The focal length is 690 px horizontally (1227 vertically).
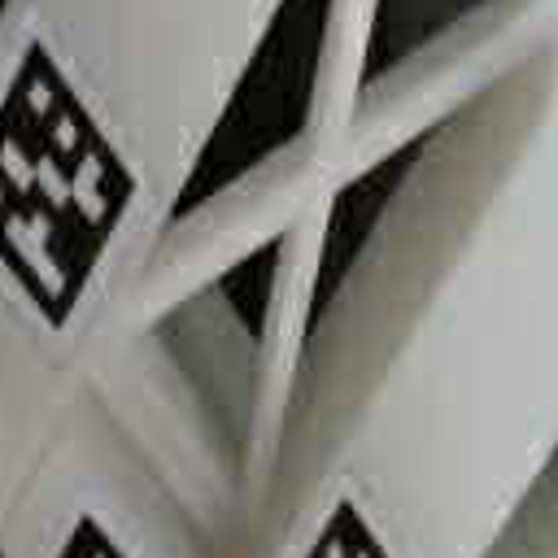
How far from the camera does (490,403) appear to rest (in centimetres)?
12.4

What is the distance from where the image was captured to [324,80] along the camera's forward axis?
0.390ft

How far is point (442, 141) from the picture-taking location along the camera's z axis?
13.4 centimetres

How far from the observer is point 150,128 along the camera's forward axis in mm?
107

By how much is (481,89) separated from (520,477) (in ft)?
0.133

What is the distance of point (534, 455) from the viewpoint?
0.127m

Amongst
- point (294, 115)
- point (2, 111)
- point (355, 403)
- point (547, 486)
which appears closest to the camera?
point (2, 111)

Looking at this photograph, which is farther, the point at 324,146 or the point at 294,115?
the point at 294,115

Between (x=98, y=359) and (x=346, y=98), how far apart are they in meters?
0.051

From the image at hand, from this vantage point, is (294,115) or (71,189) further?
(294,115)

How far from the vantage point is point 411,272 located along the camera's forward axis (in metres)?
0.126

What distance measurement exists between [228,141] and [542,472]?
12.6 cm

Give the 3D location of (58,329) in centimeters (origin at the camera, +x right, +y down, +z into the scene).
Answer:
(-3.6, 0.5, 11.2)

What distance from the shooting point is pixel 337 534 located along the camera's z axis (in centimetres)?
12.7

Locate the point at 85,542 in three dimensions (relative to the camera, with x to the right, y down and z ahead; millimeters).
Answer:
(-34, 26, 122)

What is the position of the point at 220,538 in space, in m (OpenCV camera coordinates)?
(-0.011, 0.028, 0.133)

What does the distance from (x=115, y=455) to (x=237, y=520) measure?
25mm

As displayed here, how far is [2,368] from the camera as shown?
0.112m

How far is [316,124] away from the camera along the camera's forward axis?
0.120 meters

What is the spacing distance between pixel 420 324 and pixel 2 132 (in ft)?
0.232

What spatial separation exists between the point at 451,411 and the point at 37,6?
7.9cm

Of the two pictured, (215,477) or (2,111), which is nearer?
(2,111)

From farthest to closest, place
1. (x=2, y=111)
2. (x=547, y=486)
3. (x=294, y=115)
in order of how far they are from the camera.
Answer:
(x=547, y=486)
(x=294, y=115)
(x=2, y=111)
